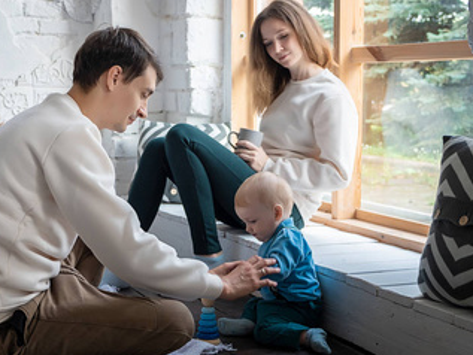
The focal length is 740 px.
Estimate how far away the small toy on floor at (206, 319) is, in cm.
242.8
